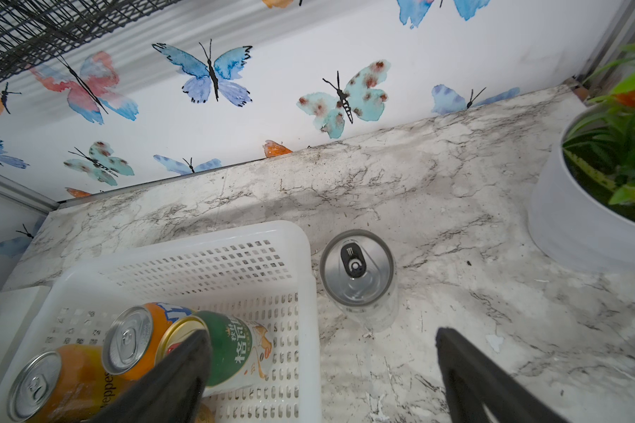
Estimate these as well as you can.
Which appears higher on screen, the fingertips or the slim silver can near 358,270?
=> In the image, the slim silver can near 358,270 appears higher than the fingertips.
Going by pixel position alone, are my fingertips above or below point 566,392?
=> In the image, the fingertips are above point 566,392.
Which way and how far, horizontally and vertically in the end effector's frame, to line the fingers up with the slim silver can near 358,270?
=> It's 2.8 centimetres to the right and 2.3 centimetres down.
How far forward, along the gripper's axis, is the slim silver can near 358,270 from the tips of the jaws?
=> Roughly 7.0 centimetres.
